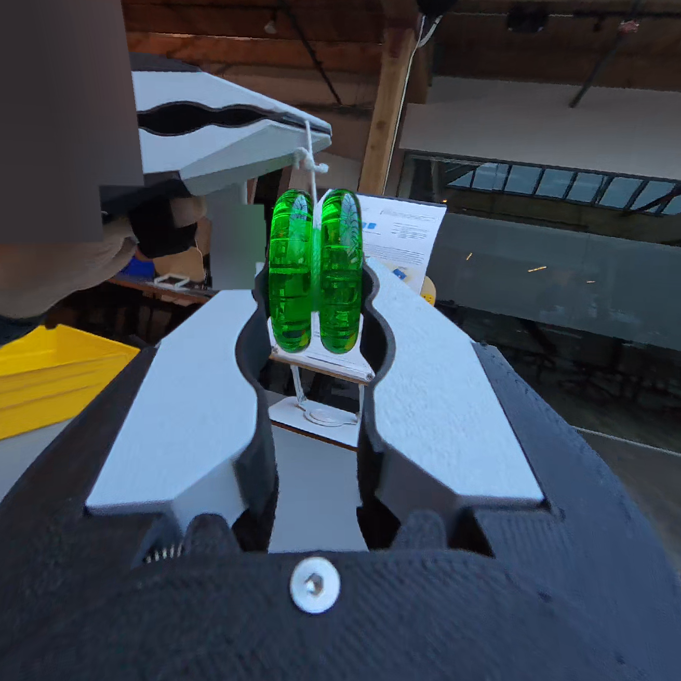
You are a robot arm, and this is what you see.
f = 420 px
Of the stand at 401,232 and point 499,78, the one in front from the camera's view is the stand at 401,232.
Seen from the camera, the yellow bin at 17,383 lies at a depth of 0.57 meters.
Between point 643,435 and point 295,420, the one more in the foreground is point 295,420.
Of the two, point 366,330 and point 665,243, the farther is point 665,243.
